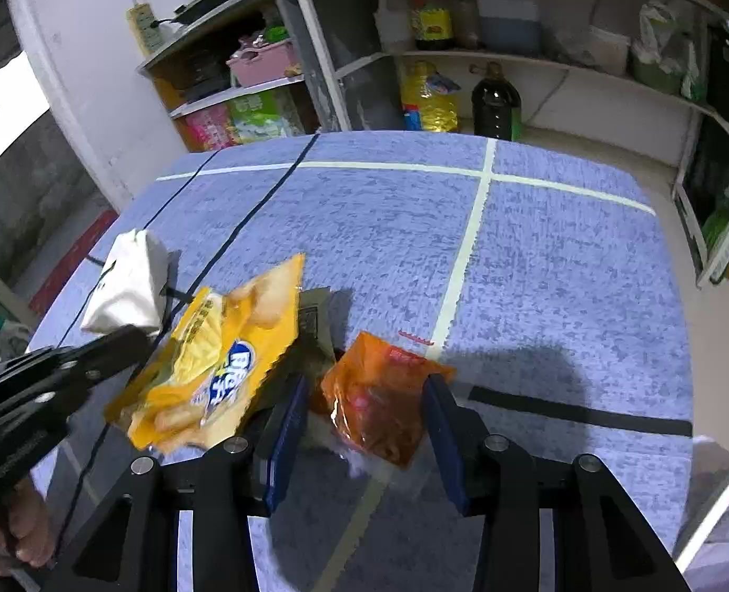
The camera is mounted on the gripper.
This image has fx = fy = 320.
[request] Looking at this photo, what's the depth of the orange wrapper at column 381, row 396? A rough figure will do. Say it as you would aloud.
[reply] Five inches
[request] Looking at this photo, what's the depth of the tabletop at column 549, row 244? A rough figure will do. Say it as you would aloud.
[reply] Six inches
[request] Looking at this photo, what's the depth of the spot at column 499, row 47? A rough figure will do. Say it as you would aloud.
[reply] Twenty-four inches
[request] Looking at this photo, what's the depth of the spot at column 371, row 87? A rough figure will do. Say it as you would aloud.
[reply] Thirty-three inches
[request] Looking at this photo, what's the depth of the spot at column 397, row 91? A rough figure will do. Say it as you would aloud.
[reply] Thirty-seven inches
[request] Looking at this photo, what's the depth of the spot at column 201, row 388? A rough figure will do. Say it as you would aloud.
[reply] Five inches
